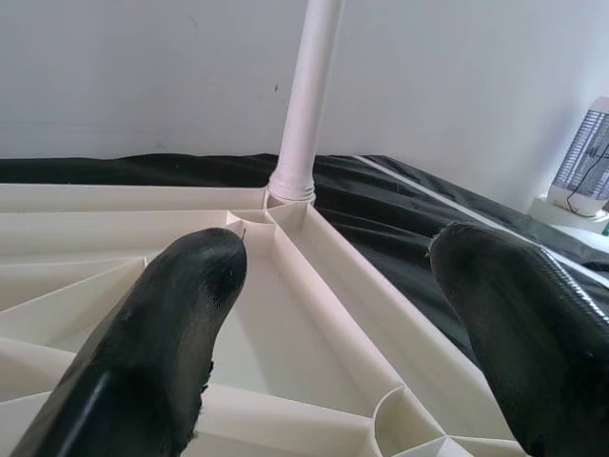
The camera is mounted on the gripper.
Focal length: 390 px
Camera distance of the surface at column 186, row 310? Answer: approx. 6.6 cm
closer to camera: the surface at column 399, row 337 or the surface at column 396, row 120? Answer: the surface at column 399, row 337
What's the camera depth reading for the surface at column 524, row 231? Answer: approx. 67.1 cm
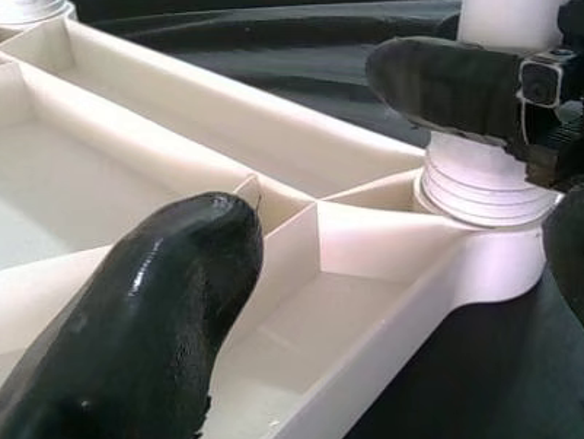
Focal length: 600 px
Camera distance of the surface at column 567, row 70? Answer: approx. 14.3 cm
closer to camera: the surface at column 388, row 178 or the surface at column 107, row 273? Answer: the surface at column 107, row 273
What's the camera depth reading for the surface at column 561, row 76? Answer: approx. 14.1 cm
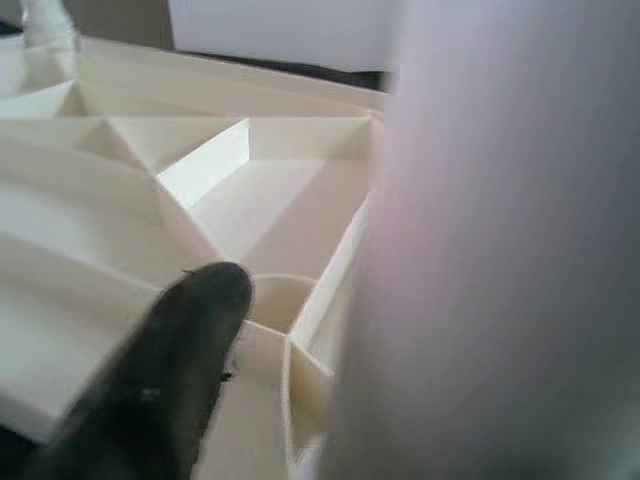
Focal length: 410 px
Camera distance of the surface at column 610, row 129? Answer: approx. 6.2 cm
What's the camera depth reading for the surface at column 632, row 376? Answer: approx. 7.0 cm
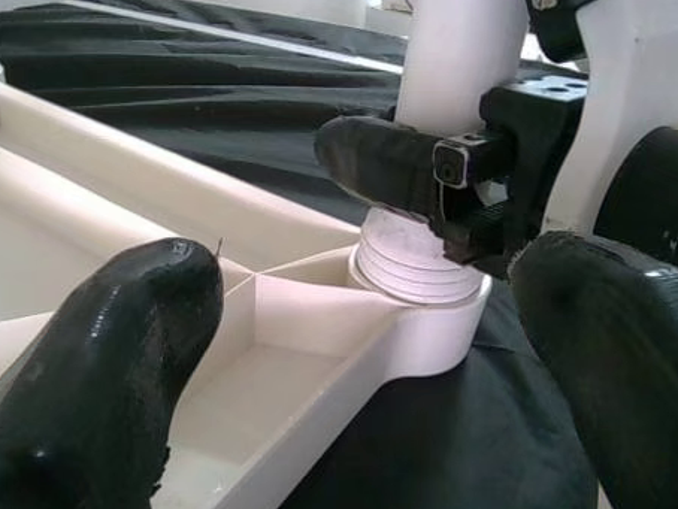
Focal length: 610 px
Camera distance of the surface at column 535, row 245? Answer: approx. 9.7 cm
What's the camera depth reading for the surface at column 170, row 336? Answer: approx. 8.0 cm
